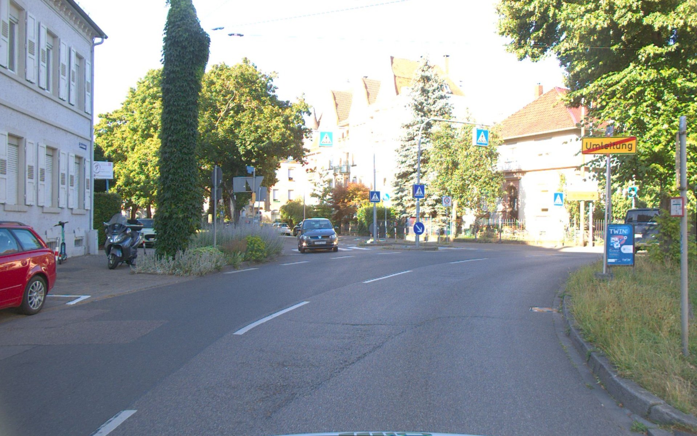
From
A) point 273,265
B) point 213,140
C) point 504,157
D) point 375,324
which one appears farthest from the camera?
point 504,157

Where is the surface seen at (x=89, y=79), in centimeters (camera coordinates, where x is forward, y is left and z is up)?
(2274, 1027, 500)

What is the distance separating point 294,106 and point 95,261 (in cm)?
2279

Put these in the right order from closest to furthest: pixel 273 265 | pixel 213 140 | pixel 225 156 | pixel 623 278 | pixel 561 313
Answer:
pixel 561 313 < pixel 623 278 < pixel 273 265 < pixel 213 140 < pixel 225 156

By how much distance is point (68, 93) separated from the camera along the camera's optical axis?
2074 centimetres

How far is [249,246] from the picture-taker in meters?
18.6

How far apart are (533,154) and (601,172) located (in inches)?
1028

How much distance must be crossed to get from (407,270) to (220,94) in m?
27.5

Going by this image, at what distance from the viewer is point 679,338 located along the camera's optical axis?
6436mm

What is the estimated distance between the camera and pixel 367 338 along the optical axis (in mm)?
7049

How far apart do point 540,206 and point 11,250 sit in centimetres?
3767

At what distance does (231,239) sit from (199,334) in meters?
10.7

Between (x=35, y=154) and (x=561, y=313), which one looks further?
(x=35, y=154)

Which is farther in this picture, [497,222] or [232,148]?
[497,222]

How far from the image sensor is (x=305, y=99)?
39.5m

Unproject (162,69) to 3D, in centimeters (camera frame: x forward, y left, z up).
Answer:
(1607, 526, 380)

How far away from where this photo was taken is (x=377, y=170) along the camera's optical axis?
6586 centimetres

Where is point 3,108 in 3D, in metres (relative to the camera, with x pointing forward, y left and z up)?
(15.88, 9.51, 2.74)

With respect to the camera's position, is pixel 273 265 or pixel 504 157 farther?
pixel 504 157

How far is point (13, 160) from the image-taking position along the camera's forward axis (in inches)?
664

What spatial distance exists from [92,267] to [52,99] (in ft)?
20.8

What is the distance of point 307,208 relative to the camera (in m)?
76.8

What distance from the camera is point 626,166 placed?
15752 mm
